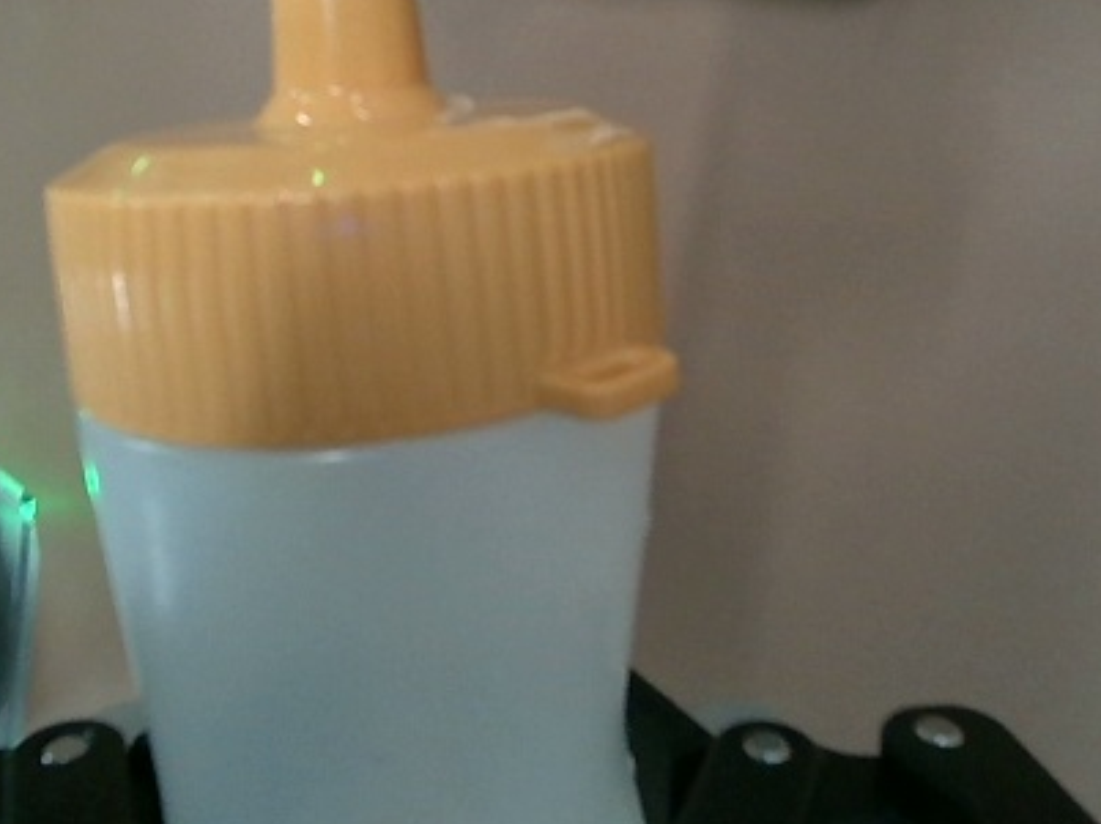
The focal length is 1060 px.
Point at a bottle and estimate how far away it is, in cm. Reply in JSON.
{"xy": [373, 370], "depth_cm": 8.1}
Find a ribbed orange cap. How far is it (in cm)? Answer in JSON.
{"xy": [379, 261], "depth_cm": 8.0}
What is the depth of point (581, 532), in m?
0.107
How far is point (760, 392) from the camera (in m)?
0.306
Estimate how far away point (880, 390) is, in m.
0.286
